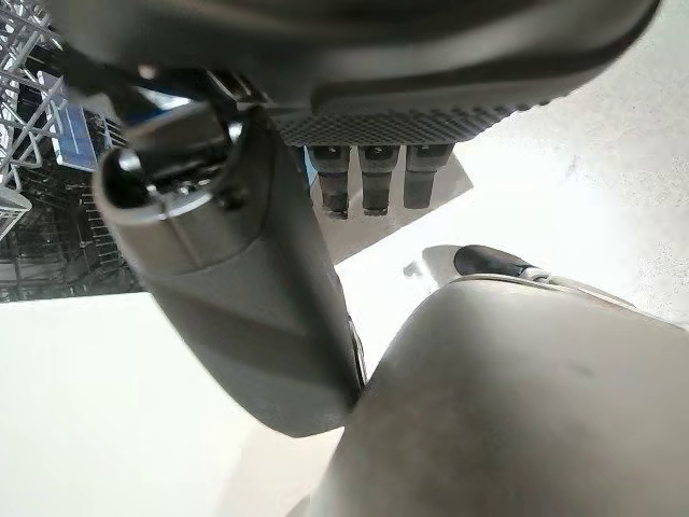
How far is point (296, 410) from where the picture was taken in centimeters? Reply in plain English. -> The distance between the lens and point (296, 410) is 9 centimeters.
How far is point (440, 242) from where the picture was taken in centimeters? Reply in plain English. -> The distance between the lens and point (440, 242) is 61 centimeters.
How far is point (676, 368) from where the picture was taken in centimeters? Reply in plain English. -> The distance between the lens and point (676, 368) is 9 centimeters.
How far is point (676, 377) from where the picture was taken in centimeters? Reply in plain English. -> The distance between the lens and point (676, 377) is 9 centimeters.
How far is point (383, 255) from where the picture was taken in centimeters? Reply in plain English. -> The distance between the lens and point (383, 255) is 64 centimeters.
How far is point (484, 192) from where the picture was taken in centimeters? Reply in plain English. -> The distance between the lens and point (484, 192) is 59 centimeters.
